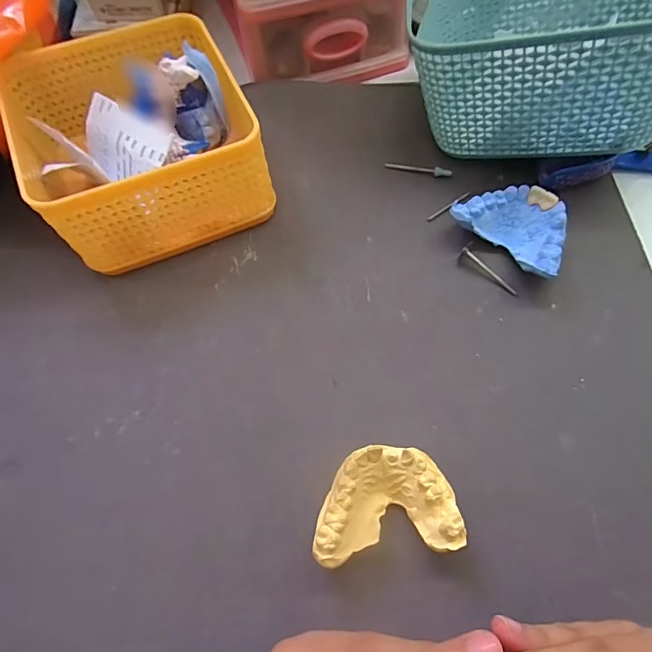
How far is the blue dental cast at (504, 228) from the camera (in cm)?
28.2
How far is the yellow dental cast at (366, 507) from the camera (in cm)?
21.8
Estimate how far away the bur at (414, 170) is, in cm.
31.6
